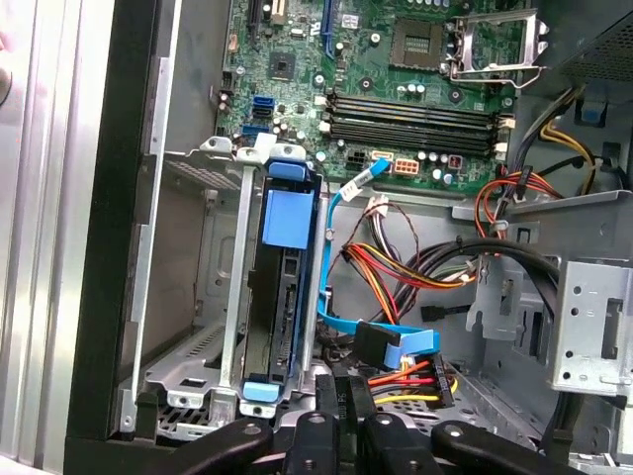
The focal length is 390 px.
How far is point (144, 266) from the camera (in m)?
0.18
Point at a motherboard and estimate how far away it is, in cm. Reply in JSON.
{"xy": [346, 78], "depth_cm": 32.8}
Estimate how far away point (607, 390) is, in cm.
18.2
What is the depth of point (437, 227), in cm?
34.0
